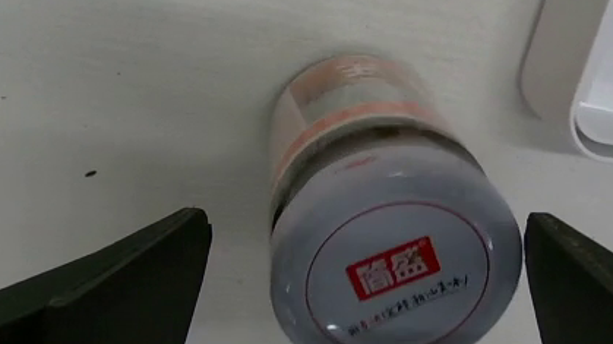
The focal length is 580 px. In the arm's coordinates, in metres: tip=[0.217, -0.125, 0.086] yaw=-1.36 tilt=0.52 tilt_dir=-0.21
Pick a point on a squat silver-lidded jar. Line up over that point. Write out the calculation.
Squat silver-lidded jar: at (395, 256)
Going straight down, the gripper lands at: (363, 223)
Gap right in the image ≈ 0.002 m
Gap up in the image ≈ 0.006 m (as if seen from straight overhead; perspective puts the point's pixel below the landing spot)
Image right, in the arm's axes = (cos(yaw), sin(yaw)) = (cos(-1.36), sin(-1.36)) = (0.209, -0.978)
Image up, in the arm's axes = (-sin(yaw), cos(yaw)) = (0.978, 0.209)
Move = gap right · image right + gap up · image up = 0.002 · (0.209, -0.978) + 0.006 · (0.978, 0.209) = (0.006, -0.001) m
Goal = tip + move = (0.217, -0.125) + (0.006, -0.001) = (0.223, -0.126) m
Length of the move = √(0.006² + (-0.001)²) = 0.006 m
Lined up already (within 0.02 m)? 0.006 < 0.02, so yes
